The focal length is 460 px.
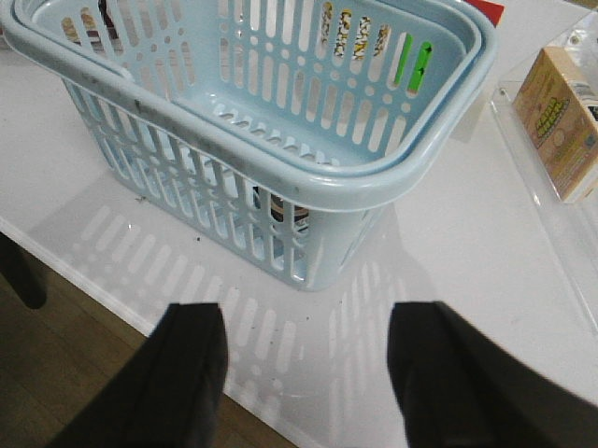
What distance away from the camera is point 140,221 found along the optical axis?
432 millimetres

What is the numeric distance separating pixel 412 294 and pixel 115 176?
302mm

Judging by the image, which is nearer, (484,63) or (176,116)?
(176,116)

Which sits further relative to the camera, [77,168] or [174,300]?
[77,168]

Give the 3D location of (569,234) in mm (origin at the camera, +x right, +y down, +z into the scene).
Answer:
(269, 21, 458)

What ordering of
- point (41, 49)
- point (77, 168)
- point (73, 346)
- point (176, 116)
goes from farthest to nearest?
point (73, 346)
point (77, 168)
point (41, 49)
point (176, 116)

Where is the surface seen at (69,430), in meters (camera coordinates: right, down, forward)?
(-0.035, 0.034, 0.073)

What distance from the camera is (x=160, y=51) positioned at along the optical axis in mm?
453

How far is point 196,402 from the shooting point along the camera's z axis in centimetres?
8.1

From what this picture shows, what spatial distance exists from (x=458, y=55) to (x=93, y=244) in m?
0.34

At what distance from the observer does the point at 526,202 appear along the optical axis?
481mm

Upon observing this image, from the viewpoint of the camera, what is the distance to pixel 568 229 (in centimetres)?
46.3

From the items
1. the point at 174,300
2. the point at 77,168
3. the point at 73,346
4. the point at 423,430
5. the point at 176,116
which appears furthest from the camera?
the point at 73,346

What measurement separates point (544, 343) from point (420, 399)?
360 millimetres

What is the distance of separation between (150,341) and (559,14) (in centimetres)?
82.5

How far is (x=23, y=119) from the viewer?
1.649 ft

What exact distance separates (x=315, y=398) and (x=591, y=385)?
8.68 inches

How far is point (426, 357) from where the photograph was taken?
0.09 m

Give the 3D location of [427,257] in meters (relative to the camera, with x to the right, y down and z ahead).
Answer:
(0.123, 0.041, 0.430)

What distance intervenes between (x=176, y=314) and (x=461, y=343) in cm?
6.2

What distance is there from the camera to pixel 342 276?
0.41 m

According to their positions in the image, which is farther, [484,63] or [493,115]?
[493,115]

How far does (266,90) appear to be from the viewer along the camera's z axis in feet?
1.67
